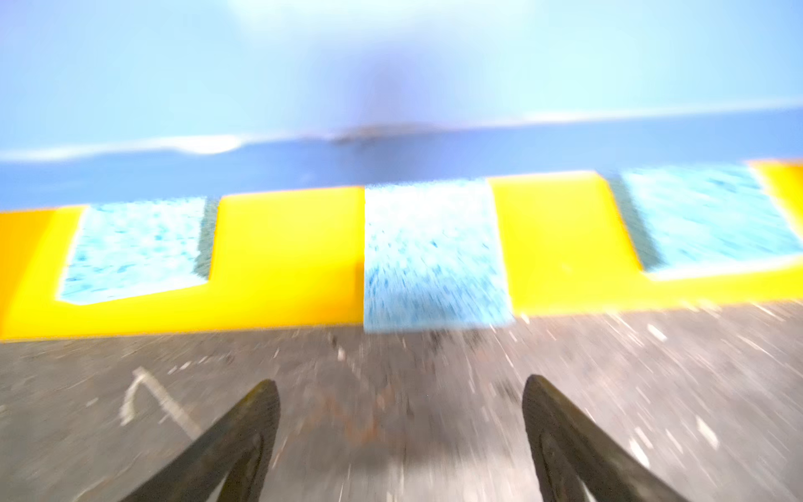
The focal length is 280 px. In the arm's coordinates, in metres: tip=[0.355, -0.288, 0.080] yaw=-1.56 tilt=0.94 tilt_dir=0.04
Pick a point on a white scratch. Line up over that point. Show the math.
White scratch: pixel (704, 427)
Spot straight below the gripper: (402, 397)
Error right in the image ≈ 0.151 m
Error up in the image ≈ -0.013 m
Image right, in the arm's axes = (cos(yaw), sin(yaw)) = (cos(-1.56), sin(-1.56)) = (0.011, -1.000)
Image up, in the arm's axes = (-sin(yaw), cos(yaw)) = (1.000, 0.011)
Move = error right · image right + error up · image up = 0.151 · (0.011, -1.000) + (-0.013) · (1.000, 0.011) = (-0.011, -0.151) m
Target = tip + move = (0.355, -0.288) + (-0.011, -0.151) = (0.344, -0.439) m
Distance to move = √((-0.011)² + (-0.151)²) = 0.151 m
Lined up before moving (within 0.02 m)? 0.151 ≥ 0.02, so no
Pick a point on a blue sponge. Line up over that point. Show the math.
Blue sponge: pixel (704, 220)
Spot straight below the gripper: (402, 397)
Error right in the image ≈ 0.165 m
Error up in the image ≈ 0.079 m
Image right, in the arm's axes = (cos(yaw), sin(yaw)) = (cos(-1.56), sin(-1.56)) = (0.011, -1.000)
Image up, in the arm's axes = (-sin(yaw), cos(yaw)) = (1.000, 0.011)
Move = error right · image right + error up · image up = 0.165 · (0.011, -1.000) + 0.079 · (1.000, 0.011) = (0.081, -0.164) m
Target = tip + move = (0.355, -0.288) + (0.081, -0.164) = (0.436, -0.452) m
Distance to move = √(0.081² + (-0.164)²) = 0.183 m
Lined up before moving (within 0.02 m)? 0.183 ≥ 0.02, so no
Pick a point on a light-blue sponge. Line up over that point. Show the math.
Light-blue sponge: pixel (436, 281)
Spot straight below the gripper: (402, 397)
Error right in the image ≈ 0.019 m
Error up in the image ≈ 0.051 m
Image right, in the arm's axes = (cos(yaw), sin(yaw)) = (cos(-1.56), sin(-1.56)) = (0.011, -1.000)
Image up, in the arm's axes = (-sin(yaw), cos(yaw)) = (1.000, 0.011)
Move = error right · image right + error up · image up = 0.019 · (0.011, -1.000) + 0.051 · (1.000, 0.011) = (0.051, -0.018) m
Target = tip + move = (0.355, -0.288) + (0.051, -0.018) = (0.406, -0.306) m
Distance to move = √(0.051² + (-0.018)²) = 0.054 m
Lined up before moving (within 0.02 m)? 0.054 ≥ 0.02, so no
